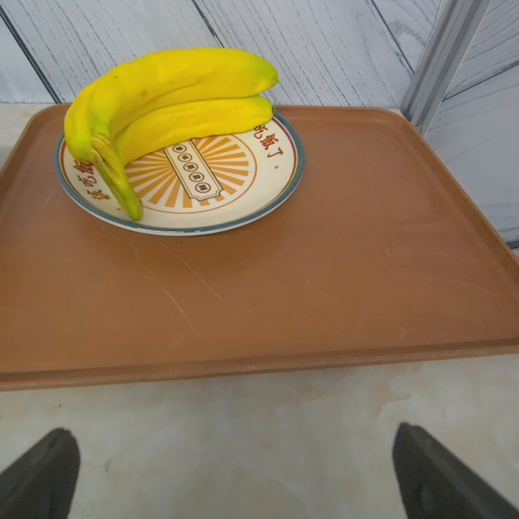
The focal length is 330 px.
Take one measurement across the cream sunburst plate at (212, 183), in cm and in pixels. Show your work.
Actual span ≈ 17.0 cm
Edge pixels: (66, 192), (303, 165)
Span in the image = √((303 - 66)² + (192 - 165)²) = 239 px
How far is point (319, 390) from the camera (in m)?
0.182
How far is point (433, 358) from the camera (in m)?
0.194
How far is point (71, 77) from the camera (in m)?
0.366
